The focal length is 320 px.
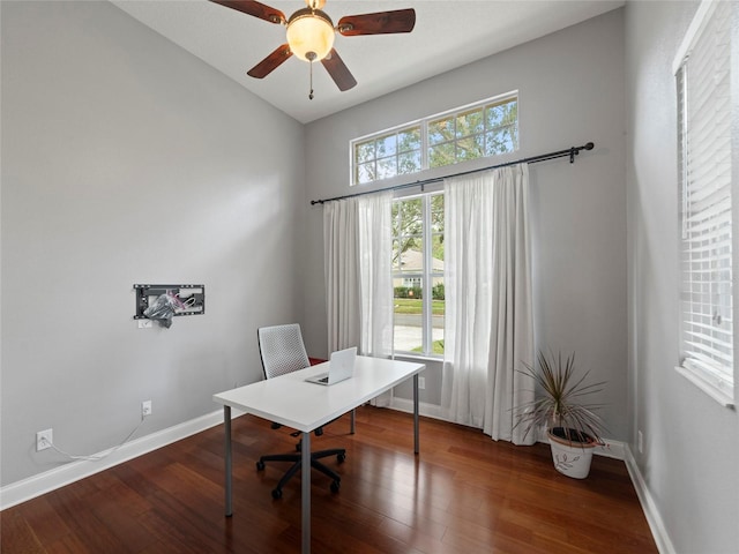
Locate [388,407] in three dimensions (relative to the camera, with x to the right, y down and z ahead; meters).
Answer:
(0.20, 1.40, 3.43)

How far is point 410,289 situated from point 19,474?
3170 mm

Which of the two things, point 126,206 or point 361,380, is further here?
point 126,206

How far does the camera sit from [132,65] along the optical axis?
2.55 meters

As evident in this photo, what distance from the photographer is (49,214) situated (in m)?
2.12

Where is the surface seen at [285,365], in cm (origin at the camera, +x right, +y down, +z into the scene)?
(-66, 70, 254)

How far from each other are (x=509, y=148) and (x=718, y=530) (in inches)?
107

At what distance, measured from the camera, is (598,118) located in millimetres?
2482

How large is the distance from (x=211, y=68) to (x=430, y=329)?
3365mm

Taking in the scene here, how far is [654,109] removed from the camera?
177 cm

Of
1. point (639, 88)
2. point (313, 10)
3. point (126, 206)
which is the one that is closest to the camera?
point (313, 10)

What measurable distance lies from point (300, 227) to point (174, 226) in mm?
1568

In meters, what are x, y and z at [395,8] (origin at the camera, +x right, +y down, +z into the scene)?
(0.20, -2.07, 2.48)

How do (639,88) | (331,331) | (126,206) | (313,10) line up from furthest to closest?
(331,331) → (126,206) → (639,88) → (313,10)

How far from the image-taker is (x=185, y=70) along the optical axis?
2.92m

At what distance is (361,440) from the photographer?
2.74m

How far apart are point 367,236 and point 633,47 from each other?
2.52 m

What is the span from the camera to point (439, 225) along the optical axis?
10.7 ft

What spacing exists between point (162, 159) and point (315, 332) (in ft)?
7.89

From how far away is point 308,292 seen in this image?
4.12 m

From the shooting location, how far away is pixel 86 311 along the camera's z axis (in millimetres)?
2277

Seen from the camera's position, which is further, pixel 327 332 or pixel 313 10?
pixel 327 332

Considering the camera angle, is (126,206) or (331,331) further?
(331,331)
